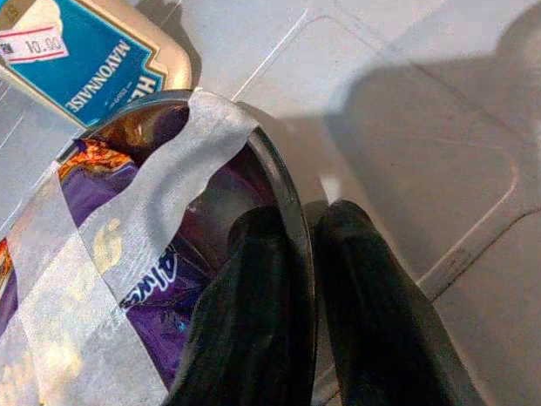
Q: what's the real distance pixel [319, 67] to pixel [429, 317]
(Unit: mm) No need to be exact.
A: 101mm
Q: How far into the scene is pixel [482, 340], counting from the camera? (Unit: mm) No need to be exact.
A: 80mm
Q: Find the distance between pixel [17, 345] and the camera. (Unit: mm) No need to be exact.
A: 130mm
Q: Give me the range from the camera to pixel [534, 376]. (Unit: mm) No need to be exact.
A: 73mm
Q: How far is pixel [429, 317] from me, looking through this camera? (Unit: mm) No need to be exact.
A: 60mm
